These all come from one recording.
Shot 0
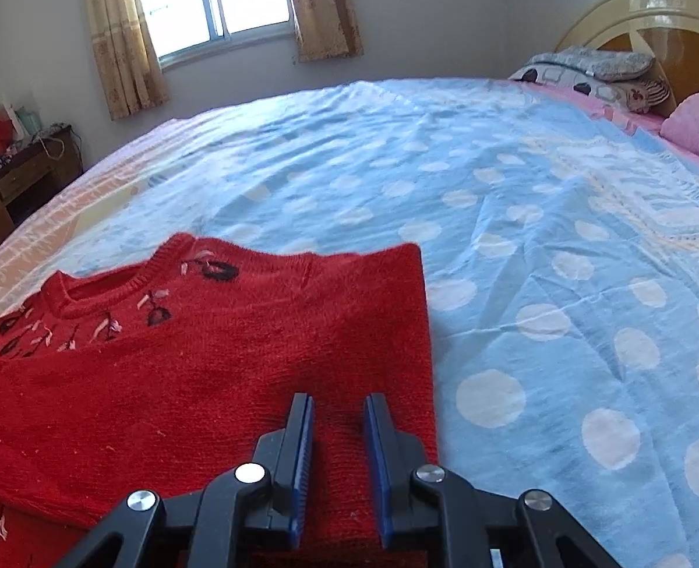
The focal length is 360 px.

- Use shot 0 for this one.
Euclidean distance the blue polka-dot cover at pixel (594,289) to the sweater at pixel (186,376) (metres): 0.225
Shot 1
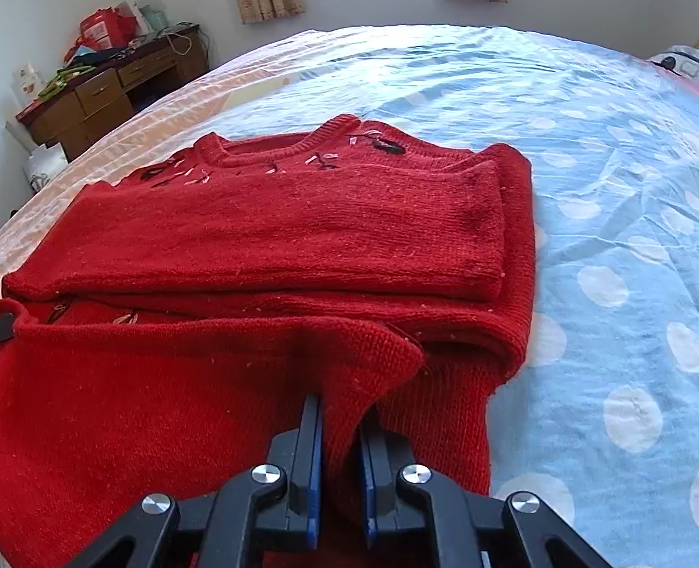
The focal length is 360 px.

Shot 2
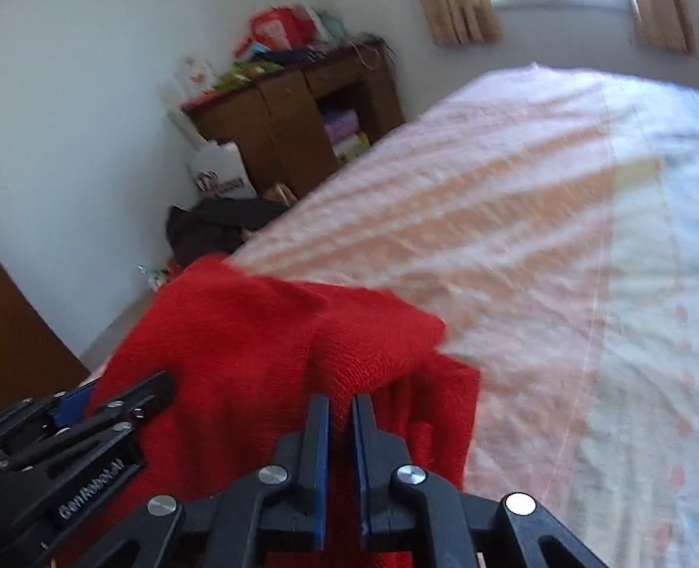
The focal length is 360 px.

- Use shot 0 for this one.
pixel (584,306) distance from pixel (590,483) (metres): 0.103
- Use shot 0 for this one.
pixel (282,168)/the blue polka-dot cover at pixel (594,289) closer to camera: blue polka-dot cover at pixel (594,289)
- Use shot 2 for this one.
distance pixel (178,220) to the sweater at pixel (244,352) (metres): 1.674
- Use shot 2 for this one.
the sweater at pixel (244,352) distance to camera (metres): 0.175
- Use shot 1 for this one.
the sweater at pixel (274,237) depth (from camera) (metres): 0.178
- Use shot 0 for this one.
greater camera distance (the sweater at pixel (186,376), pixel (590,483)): sweater at pixel (186,376)
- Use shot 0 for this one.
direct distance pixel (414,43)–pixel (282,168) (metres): 1.859
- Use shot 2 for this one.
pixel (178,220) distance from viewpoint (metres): 1.612
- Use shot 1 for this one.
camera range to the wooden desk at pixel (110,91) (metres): 1.320
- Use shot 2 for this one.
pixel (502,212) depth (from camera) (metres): 0.280
